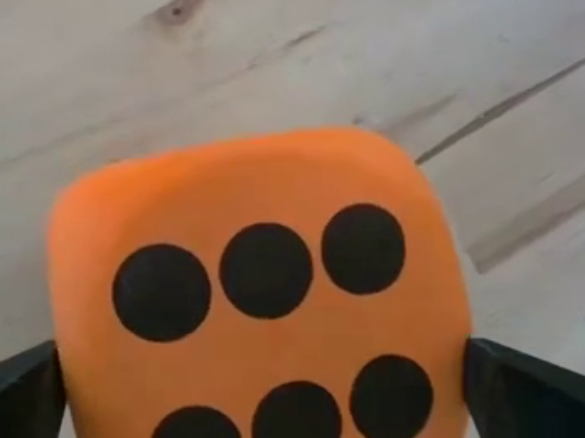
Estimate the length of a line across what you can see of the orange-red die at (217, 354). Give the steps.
True size ≈ 7.7 cm
Opposite edges: (66, 385), (467, 305)
Apparent size = √((467 - 66)² + (385 - 305)²) = 409 px
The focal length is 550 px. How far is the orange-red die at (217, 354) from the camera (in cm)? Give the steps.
Distance = focal length · true size / apparent size = 550 · 7.7 / 409 = 10.4 cm
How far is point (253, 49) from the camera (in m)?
0.179
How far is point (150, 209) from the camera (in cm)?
9.5
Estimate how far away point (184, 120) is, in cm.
17.8
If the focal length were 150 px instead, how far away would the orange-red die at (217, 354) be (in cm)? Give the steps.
Distance = focal length · true size / apparent size = 150 · 7.7 / 409 = 2.8 cm
